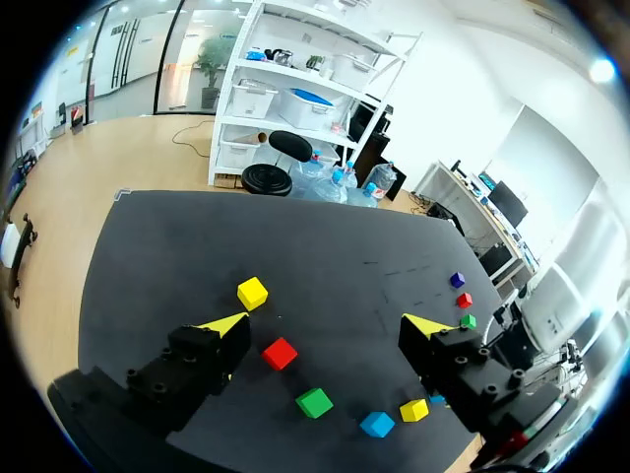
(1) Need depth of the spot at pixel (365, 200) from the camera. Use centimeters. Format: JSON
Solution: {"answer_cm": 139.6}
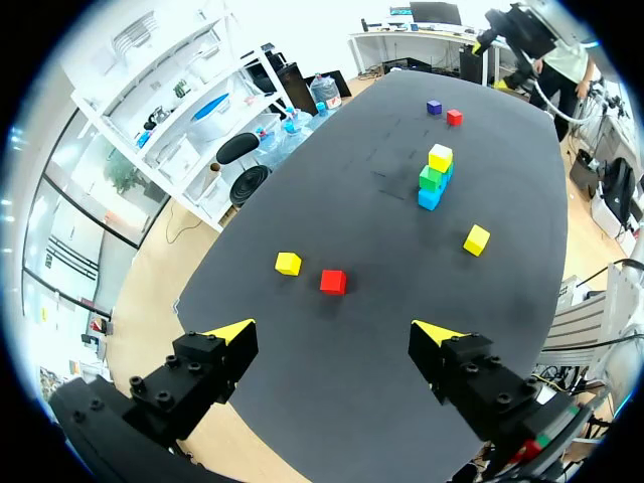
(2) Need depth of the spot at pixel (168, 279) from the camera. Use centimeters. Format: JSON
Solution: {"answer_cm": 166.2}
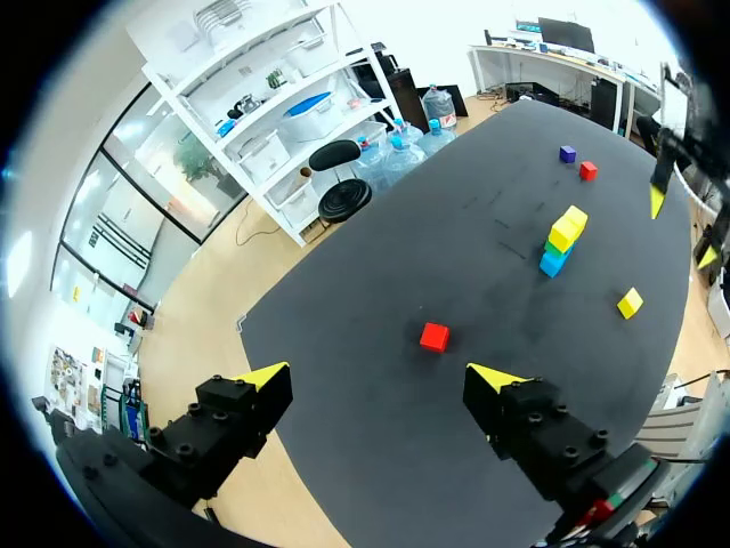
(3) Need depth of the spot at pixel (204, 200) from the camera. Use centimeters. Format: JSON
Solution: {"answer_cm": 245.7}
